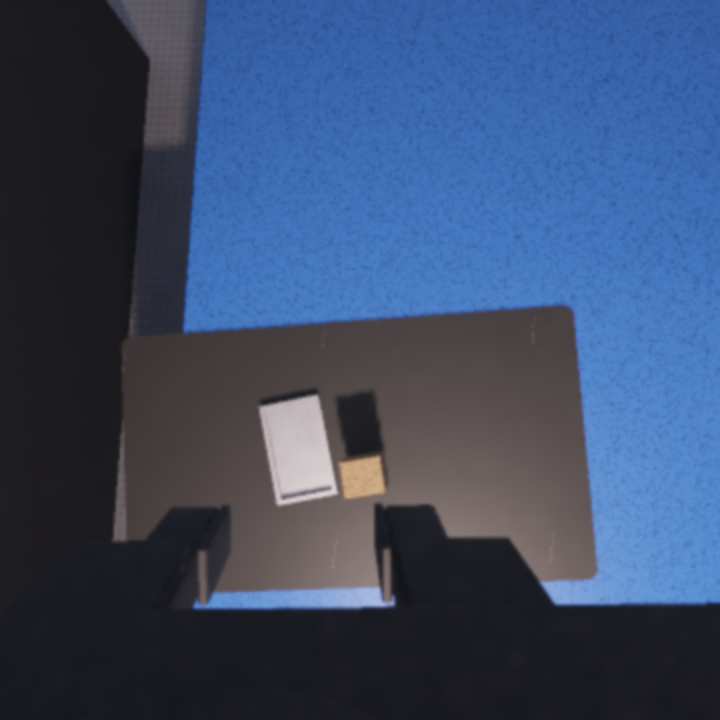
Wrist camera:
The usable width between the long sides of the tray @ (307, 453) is 4.6 cm.
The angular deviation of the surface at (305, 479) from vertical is 90°.
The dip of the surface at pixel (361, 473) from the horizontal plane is 0°.
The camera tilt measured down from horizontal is 83°.
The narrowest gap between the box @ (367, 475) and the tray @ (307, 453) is 1.4 cm.
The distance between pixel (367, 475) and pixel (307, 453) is 9.7 cm.
